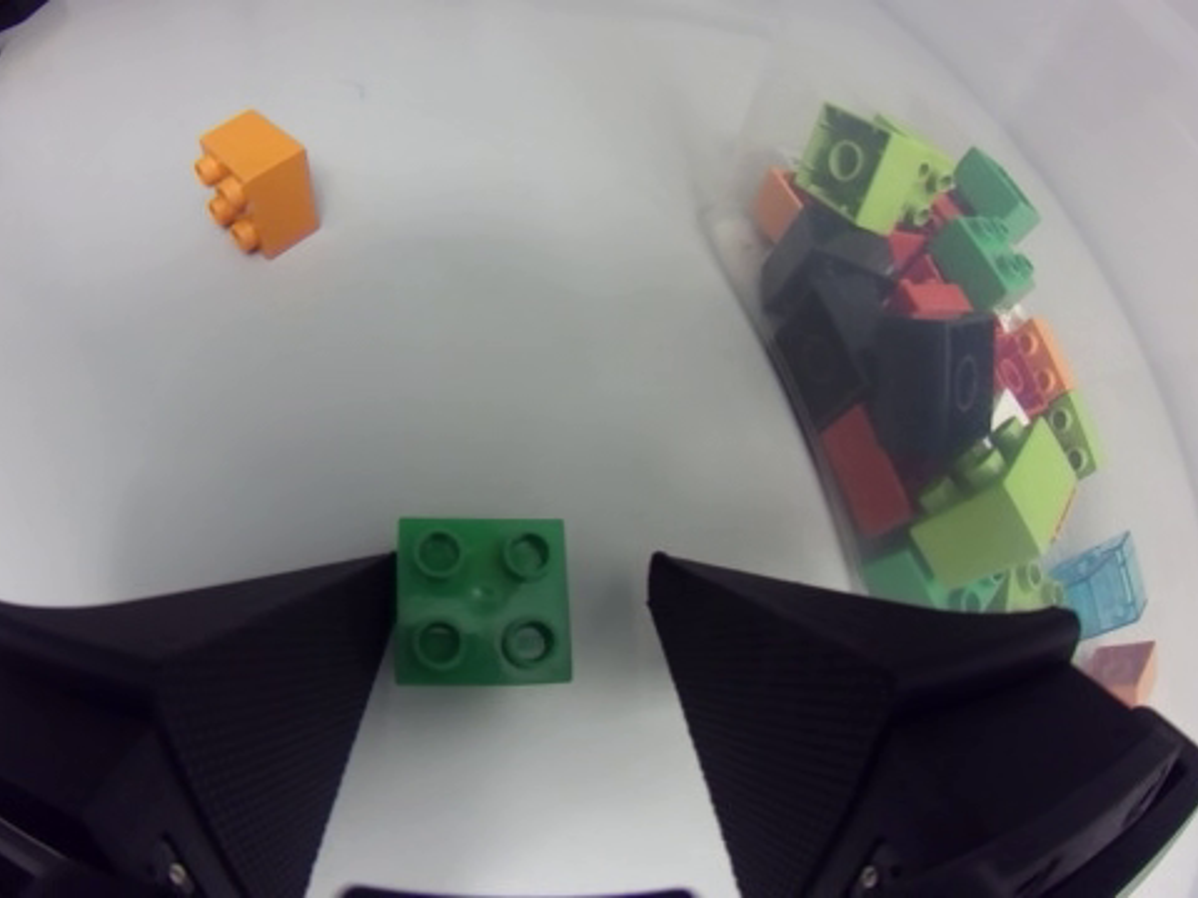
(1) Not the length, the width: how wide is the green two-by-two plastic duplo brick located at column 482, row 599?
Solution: 31 millimeters
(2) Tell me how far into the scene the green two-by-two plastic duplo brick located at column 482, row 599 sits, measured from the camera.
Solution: 99 millimeters
